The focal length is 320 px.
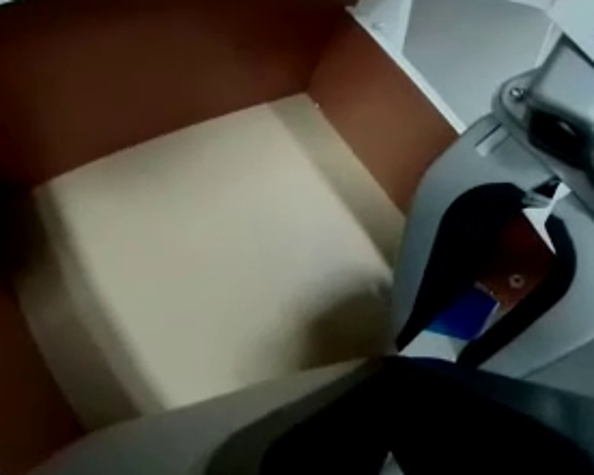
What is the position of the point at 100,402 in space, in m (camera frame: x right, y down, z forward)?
(-0.117, 0.096, 0.177)

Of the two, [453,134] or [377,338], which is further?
[377,338]

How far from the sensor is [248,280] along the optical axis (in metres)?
0.226

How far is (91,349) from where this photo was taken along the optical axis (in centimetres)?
18.5

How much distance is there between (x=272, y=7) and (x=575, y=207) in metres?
0.211

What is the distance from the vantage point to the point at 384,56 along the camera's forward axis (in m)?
0.212

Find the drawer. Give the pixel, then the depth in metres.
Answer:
(199, 237), 0.227 metres

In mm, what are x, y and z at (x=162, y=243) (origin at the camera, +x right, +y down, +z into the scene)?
(-89, 5, 218)

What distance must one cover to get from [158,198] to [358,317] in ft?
0.541

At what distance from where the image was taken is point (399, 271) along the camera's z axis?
5.80 inches

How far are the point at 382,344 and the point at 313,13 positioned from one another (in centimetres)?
25.4

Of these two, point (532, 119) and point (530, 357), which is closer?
point (532, 119)

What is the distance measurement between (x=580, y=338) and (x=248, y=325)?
184 mm

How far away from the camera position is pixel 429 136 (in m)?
0.216

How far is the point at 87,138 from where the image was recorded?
200 mm

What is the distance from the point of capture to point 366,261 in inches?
9.97

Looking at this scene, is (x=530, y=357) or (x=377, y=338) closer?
(x=530, y=357)

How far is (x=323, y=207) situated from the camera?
0.261 m
